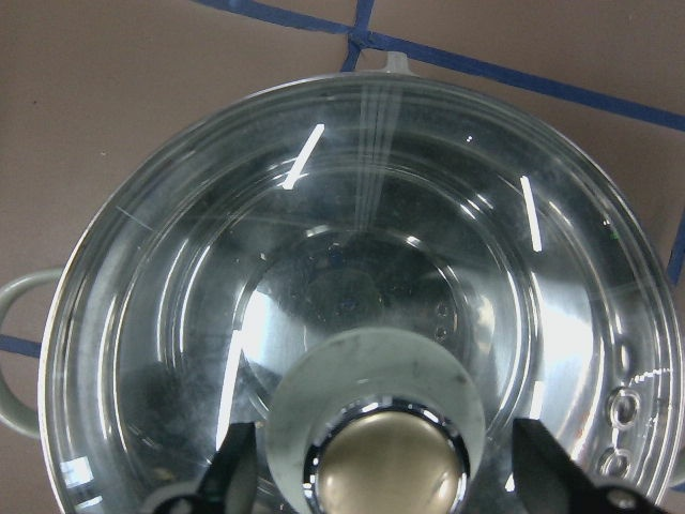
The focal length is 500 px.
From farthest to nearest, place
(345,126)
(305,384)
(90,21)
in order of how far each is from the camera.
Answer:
(90,21) > (345,126) > (305,384)

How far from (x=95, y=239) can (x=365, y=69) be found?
20.1 centimetres

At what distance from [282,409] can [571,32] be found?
29.9cm

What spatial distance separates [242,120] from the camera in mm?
177

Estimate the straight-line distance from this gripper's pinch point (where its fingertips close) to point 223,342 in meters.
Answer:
0.089

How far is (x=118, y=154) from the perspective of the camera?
30.6 cm

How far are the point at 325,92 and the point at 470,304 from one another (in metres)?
0.123

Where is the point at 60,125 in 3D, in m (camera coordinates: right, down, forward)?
(-0.174, -0.080, 0.303)

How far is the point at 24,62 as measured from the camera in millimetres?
299

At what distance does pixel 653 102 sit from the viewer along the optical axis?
1.044 feet

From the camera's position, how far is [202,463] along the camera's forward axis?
19.3 cm

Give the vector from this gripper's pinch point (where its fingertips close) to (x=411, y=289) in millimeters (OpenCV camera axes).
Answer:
(21, -42, 81)

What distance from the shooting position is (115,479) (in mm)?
173

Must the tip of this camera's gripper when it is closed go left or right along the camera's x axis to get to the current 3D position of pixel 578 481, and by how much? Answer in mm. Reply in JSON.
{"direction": "right", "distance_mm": 41}

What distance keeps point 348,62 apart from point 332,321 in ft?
0.549

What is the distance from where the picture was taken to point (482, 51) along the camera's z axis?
0.311 meters

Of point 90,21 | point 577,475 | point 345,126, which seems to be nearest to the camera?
point 577,475

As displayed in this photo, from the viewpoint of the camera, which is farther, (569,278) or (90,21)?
(90,21)

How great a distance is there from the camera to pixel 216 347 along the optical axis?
213 millimetres

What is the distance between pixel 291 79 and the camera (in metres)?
0.307

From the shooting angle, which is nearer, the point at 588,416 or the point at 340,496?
the point at 340,496

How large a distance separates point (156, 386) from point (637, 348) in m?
0.185

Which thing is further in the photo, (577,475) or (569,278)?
(569,278)

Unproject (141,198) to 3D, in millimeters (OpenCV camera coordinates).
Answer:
(-72, -21, 176)

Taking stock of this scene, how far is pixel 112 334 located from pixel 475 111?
155 mm

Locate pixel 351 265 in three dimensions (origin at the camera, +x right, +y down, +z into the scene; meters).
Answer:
(0.003, 0.004, 0.234)

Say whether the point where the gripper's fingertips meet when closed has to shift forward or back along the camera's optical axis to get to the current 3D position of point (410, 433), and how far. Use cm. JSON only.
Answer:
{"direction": "back", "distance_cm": 3.1}
